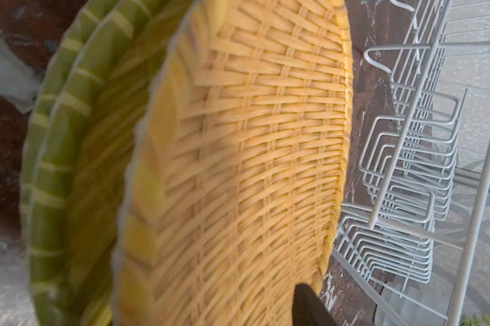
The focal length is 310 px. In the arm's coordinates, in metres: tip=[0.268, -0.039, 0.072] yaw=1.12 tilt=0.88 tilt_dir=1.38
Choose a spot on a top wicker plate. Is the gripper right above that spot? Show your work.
Top wicker plate: pixel (237, 148)
Spot straight below the gripper: (119, 225)
Error right in the picture ≈ 0.029 m
Error up in the picture ≈ 0.034 m
Picture right, in the arm's axes = (cos(yaw), sin(yaw)) = (cos(1.12), sin(1.12)) = (0.436, 0.900)
Picture up, in the arm's axes = (-sin(yaw), cos(yaw)) = (-0.900, 0.436)
Move = error right × picture right + error up × picture up = 0.029 × (0.436, 0.900) + 0.034 × (-0.900, 0.436) = (-0.018, 0.041) m
Target = tip + move = (0.268, -0.039) + (-0.018, 0.041) = (0.250, 0.002) m
Distance to move = √((-0.018)² + 0.041²) = 0.045 m
Lined up (within 0.02 m)? 0.045 ≥ 0.02, so no
